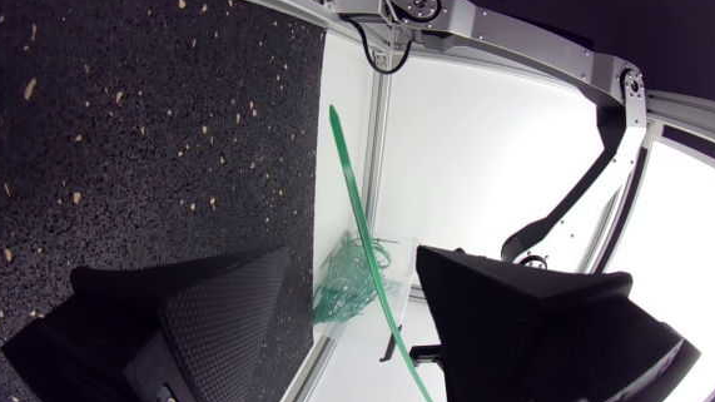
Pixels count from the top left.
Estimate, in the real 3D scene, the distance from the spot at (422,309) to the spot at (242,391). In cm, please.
My estimate is 87 centimeters.

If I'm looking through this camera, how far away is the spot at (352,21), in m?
Somewhere near 0.29 meters.

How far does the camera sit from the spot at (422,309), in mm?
About 860 millimeters.

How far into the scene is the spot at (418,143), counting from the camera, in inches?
29 inches from the camera.

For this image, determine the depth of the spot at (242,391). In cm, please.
8 centimeters, roughly.

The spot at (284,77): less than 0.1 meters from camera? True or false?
False

